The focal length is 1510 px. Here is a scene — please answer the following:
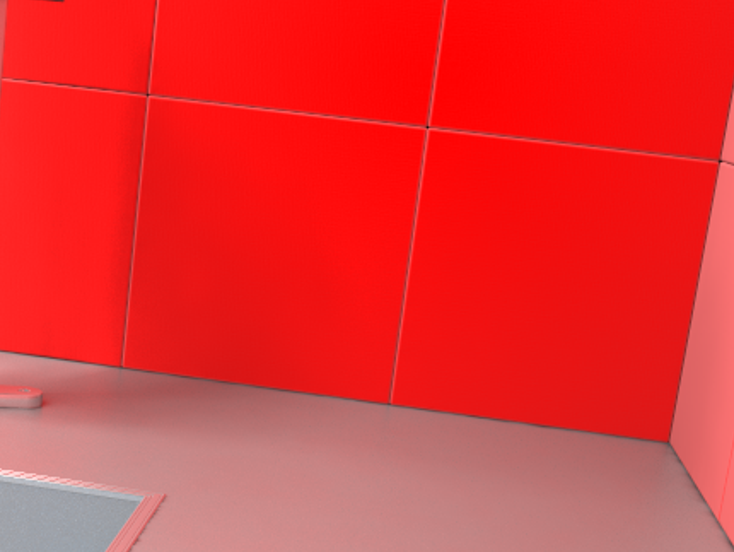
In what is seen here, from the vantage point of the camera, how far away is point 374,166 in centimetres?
271

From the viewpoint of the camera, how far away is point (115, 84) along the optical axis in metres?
2.71

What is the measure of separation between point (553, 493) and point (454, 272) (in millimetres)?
553

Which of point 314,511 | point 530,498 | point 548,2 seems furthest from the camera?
point 548,2

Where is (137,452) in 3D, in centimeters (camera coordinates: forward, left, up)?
(221, 34, -26)

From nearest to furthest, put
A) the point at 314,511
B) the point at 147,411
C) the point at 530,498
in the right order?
the point at 314,511 → the point at 530,498 → the point at 147,411

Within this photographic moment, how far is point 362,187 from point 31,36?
0.65m

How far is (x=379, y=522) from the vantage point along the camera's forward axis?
203 centimetres

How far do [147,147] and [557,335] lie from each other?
80 centimetres

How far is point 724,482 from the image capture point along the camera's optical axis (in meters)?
2.25

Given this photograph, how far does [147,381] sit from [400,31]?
756mm

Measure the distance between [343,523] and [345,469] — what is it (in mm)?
283

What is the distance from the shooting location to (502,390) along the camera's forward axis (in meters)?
2.75

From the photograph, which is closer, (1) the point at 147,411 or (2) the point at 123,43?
(1) the point at 147,411

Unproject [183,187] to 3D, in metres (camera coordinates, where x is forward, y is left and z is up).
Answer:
(2.73, 0.33, 0.16)

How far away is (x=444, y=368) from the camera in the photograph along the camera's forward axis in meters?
2.75

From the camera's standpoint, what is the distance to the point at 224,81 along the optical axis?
8.87 feet

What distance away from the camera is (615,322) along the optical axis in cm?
272

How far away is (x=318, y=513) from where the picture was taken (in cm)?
203

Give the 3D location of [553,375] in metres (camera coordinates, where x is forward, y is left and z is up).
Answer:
(2.74, -0.33, -0.18)

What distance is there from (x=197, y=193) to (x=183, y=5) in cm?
33

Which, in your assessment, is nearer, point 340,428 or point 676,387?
point 340,428

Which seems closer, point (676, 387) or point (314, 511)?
point (314, 511)
